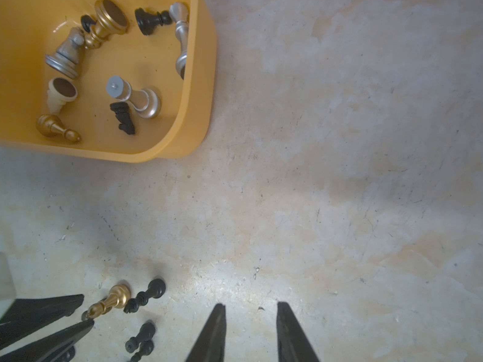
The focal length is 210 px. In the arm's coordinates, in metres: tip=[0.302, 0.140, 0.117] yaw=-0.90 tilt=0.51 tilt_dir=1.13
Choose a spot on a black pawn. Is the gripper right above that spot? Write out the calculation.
Black pawn: pixel (148, 20)
Where the gripper would land: (280, 242)
Error right in the picture ≈ -0.134 m
Error up in the picture ≈ 0.207 m
Picture right, in the arm's axes = (cos(yaw), sin(yaw)) = (cos(-0.90), sin(-0.90)) = (0.622, -0.783)
Picture up, in the arm's axes = (-sin(yaw), cos(yaw)) = (0.783, 0.622)
Move = error right × picture right + error up × picture up = -0.134 × (0.622, -0.783) + 0.207 × (0.783, 0.622) = (0.079, 0.234) m
Goal = tip + move = (0.302, 0.140) + (0.079, 0.234) = (0.381, 0.374) m
Length of the move = √(0.079² + 0.234²) = 0.247 m
Lined up (within 0.02 m)? 0.247 ≥ 0.02, so no
